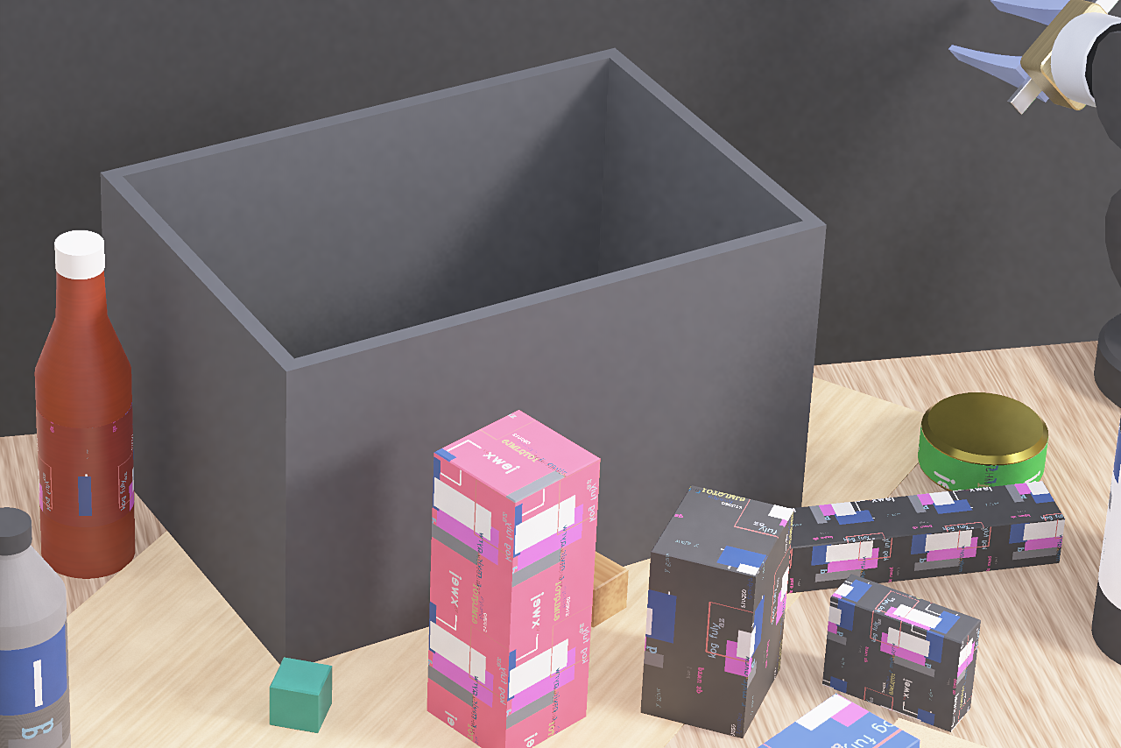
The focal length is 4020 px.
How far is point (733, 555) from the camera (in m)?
2.39
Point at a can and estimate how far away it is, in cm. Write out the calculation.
Position in the image: (982, 442)
Opposite edges: (919, 446), (1048, 432)
Size in the image = √((1048 - 919)² + (446 - 432)²) = 130 px
Physical size ≈ 8.6 cm
Distance = focal length · physical size / size in the image = 4020 · 8.6 / 130 = 265.9 cm
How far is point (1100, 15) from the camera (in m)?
2.80
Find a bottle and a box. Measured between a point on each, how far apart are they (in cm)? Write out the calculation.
Bottle: at (84, 423), depth ≈ 249.1 cm
Box: at (924, 536), depth ≈ 257.1 cm
Gap across the image ≈ 53.3 cm
Depth gap = 257.1 - 249.1 = 8.0 cm
Total distance = √(gap across the image² + depth gap²) = √(53.3² + 8.0²) = 53.9 cm
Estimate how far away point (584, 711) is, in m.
2.45
